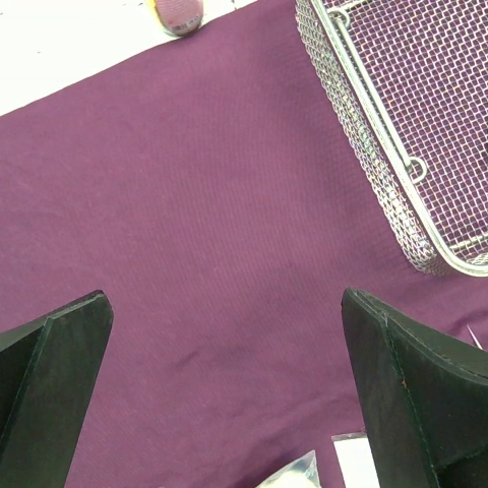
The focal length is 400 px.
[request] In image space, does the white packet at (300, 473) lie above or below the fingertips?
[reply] below
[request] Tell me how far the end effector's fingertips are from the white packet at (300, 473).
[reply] 7 inches
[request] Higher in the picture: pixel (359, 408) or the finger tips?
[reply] the finger tips
